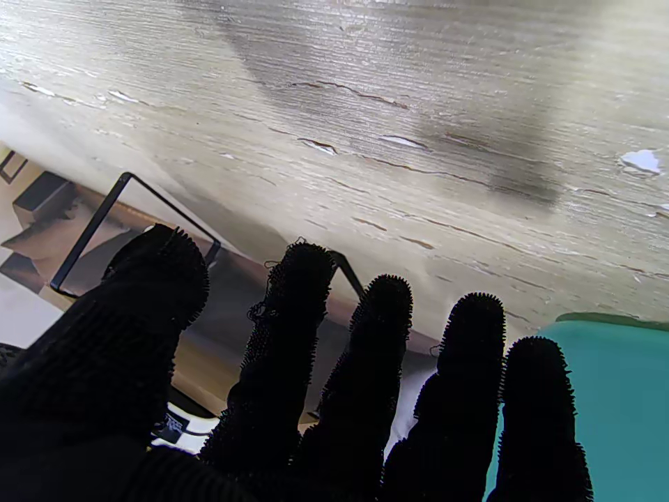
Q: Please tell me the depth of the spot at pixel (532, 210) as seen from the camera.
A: Approx. 14.3 cm.
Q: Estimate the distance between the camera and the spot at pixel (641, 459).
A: Approx. 15.2 cm.
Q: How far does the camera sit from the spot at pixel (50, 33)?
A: Approx. 19.6 cm.
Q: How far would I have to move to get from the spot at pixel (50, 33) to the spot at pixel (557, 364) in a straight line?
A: Approx. 27.3 cm.
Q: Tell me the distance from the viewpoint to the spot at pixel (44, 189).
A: Approx. 75.6 cm.
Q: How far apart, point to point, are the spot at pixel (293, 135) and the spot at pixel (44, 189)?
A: Approx. 81.8 cm.
